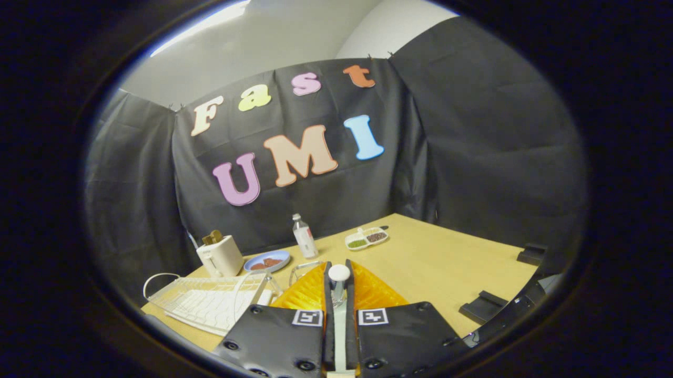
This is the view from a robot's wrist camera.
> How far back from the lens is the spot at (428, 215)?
The spot at (428, 215) sits about 88.6 cm away.
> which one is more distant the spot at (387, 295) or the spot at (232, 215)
My answer is the spot at (232, 215).
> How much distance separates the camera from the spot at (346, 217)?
Looks like 90.3 cm.
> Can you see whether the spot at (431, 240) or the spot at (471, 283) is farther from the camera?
The spot at (431, 240), by depth.
